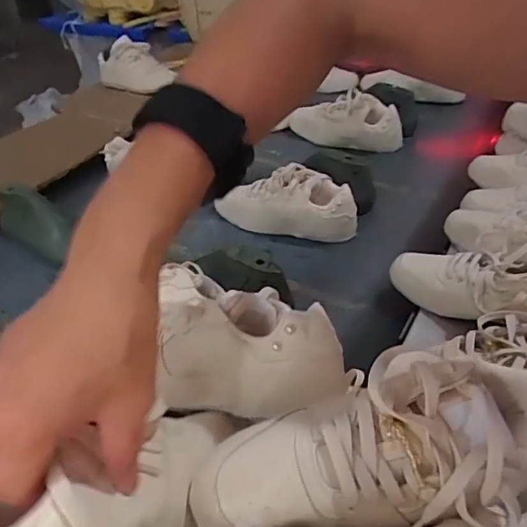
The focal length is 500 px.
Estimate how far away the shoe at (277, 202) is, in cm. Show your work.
Opposite edges: (214, 201), (357, 220)
Physical span across the view ~ 24.4 cm
Span in the image = sqrt((357 - 214)**2 + (220 - 201)**2) = 144 px
Depth = focal length * physical span / span in the image = 500 * 24.4 / 144 = 84.7 cm
